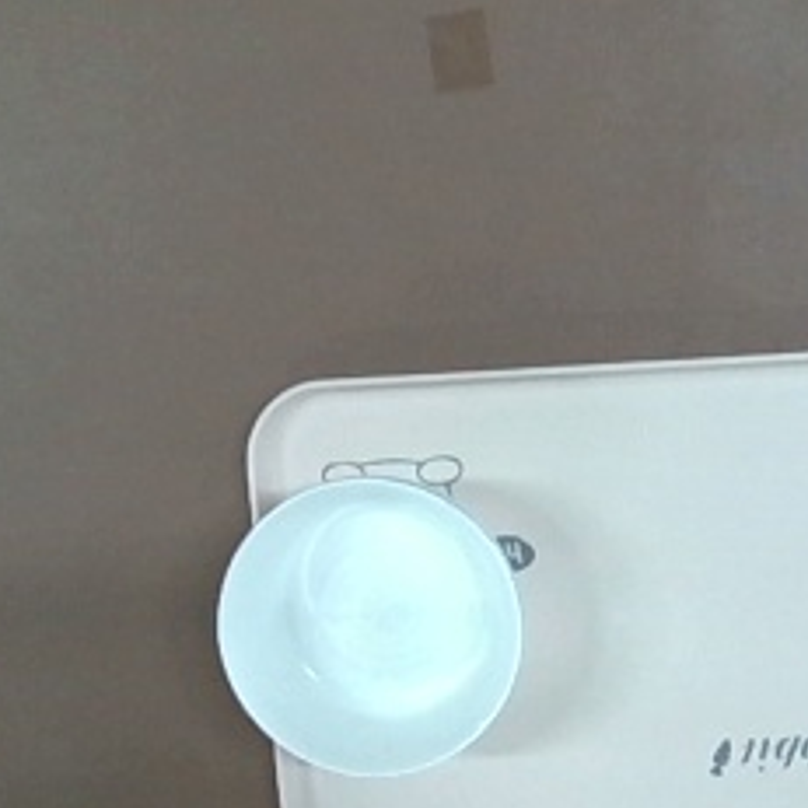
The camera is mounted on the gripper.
The bowl has a width of 0.12 meters.
The vector from the tray @ (x=792, y=561) to the bowl @ (x=376, y=627) has a length of 0.18 meters.
